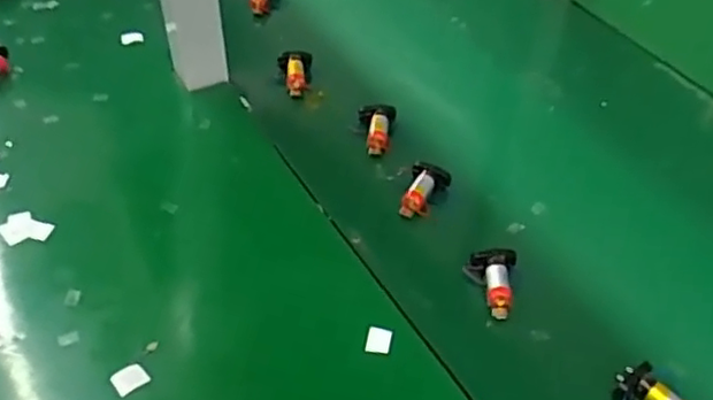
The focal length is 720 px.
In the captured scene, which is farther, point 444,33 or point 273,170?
point 444,33

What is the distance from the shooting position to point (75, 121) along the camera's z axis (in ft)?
2.069

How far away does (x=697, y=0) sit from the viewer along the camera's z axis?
790 mm

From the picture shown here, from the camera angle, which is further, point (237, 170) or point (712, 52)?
point (712, 52)

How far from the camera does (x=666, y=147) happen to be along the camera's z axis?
66.3 centimetres

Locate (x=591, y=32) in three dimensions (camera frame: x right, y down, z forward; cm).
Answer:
(25.4, -18.1, 78.3)

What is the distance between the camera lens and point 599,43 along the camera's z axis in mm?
769

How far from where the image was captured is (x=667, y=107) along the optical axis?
2.273 ft

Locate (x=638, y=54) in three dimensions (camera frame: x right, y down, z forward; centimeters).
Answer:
(29.1, -15.0, 74.6)

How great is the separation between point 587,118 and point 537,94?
5.4 cm

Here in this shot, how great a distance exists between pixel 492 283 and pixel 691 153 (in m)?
0.269

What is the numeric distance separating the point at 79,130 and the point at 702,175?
54.5 cm

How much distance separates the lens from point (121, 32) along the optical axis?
741mm

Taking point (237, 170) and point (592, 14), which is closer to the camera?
point (237, 170)

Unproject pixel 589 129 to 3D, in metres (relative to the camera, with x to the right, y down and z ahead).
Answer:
(0.220, -0.067, 0.683)

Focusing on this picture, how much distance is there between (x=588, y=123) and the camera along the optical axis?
2.255ft

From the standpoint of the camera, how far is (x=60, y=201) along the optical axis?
0.559 metres

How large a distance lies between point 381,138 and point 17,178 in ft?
0.975

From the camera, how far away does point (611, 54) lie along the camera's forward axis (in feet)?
2.478

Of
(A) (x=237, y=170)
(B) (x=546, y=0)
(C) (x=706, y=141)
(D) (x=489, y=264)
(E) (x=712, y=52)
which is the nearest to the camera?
(D) (x=489, y=264)

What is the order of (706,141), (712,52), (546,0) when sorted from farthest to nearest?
(546,0) > (712,52) > (706,141)

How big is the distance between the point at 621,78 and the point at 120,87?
49.0cm

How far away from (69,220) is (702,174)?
532mm
